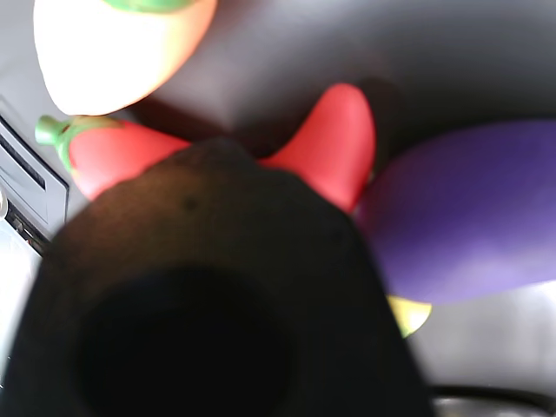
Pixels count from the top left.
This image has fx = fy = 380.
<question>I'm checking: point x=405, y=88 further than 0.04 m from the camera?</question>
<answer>yep</answer>
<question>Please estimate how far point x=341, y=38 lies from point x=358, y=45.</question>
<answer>approximately 0.004 m</answer>
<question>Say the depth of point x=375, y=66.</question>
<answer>approximately 0.076 m</answer>
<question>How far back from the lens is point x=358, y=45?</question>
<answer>approximately 0.074 m</answer>
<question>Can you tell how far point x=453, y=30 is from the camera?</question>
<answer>approximately 0.062 m</answer>
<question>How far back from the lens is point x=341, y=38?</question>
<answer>approximately 0.074 m</answer>
